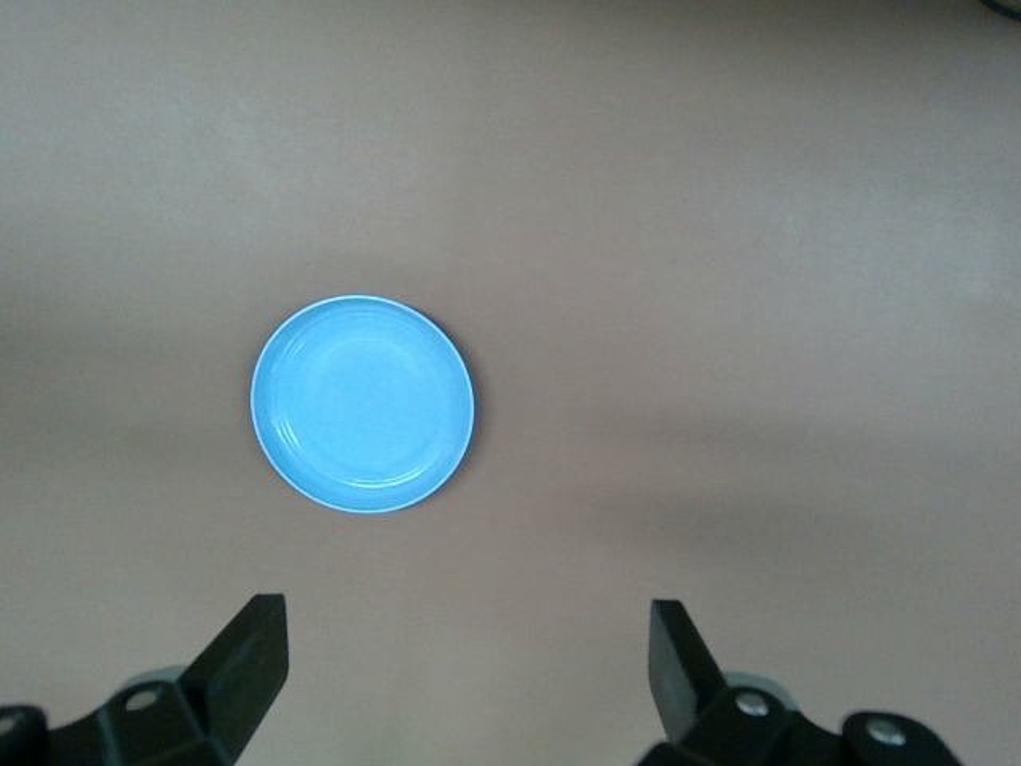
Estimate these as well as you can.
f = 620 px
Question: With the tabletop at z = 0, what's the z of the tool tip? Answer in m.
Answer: The tips are 0.402 m up.

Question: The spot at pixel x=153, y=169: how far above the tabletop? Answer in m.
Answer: It's 0.000 m up.

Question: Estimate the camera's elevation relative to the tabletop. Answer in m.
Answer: The camera is at 0.552 m.

